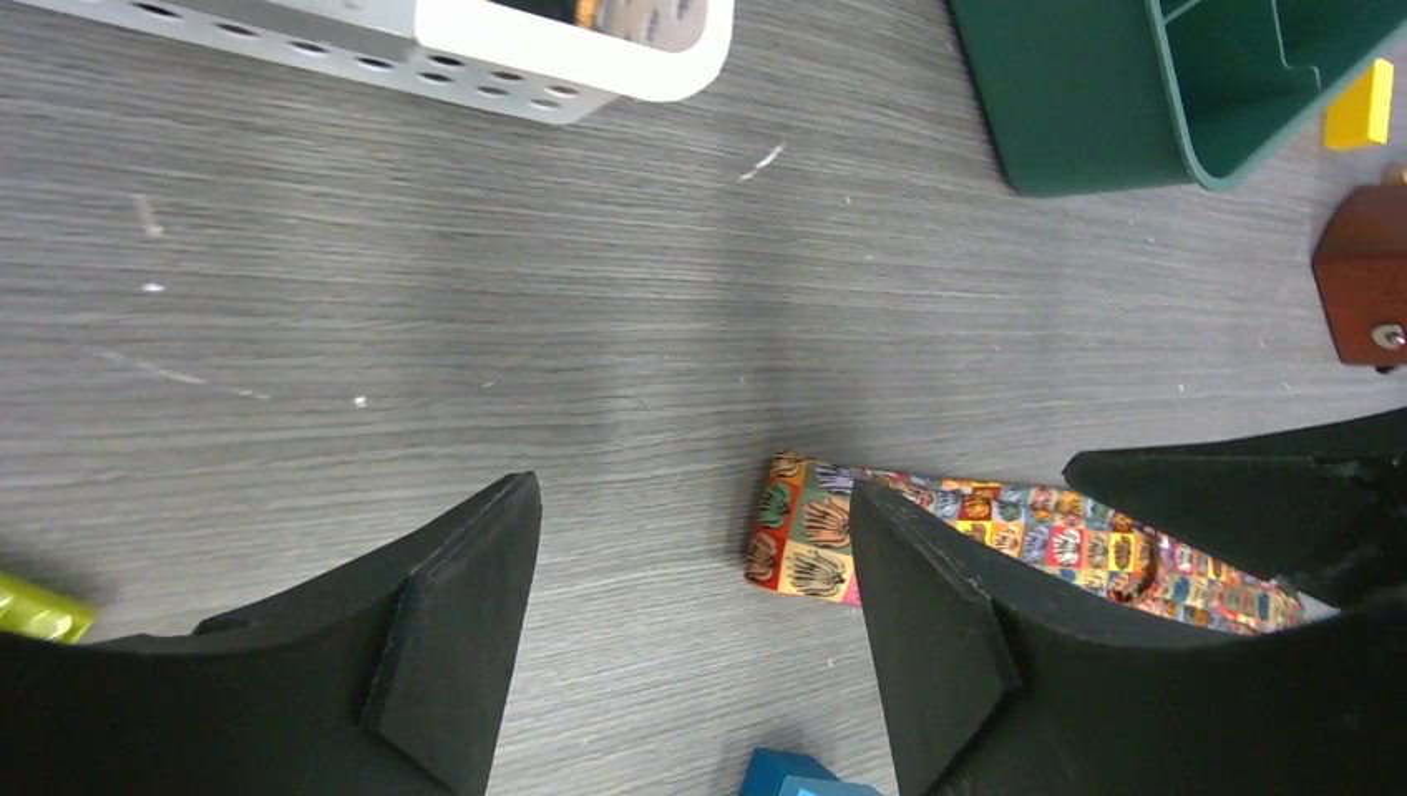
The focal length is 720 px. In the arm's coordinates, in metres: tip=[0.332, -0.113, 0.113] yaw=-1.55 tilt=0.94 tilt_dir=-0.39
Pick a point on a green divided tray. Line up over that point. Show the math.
Green divided tray: at (1145, 92)
Going straight down, the gripper lands at: (550, 445)
Offset right in the image ≈ 0.191 m
Offset up in the image ≈ 0.123 m
Image right, in the arm's axes = (cos(yaw), sin(yaw)) = (cos(-1.55), sin(-1.55)) = (0.021, -1.000)
Image up, in the arm's axes = (-sin(yaw), cos(yaw)) = (1.000, 0.021)
Move = offset right × image right + offset up × image up = 0.191 × (0.021, -1.000) + 0.123 × (1.000, 0.021) = (0.127, -0.188) m
Target = tip + move = (0.332, -0.113) + (0.127, -0.188) = (0.459, -0.301) m
Distance to move = √(0.127² + (-0.188)²) = 0.227 m
Lined up before moving (within 0.02 m)? 0.227 ≥ 0.02, so no
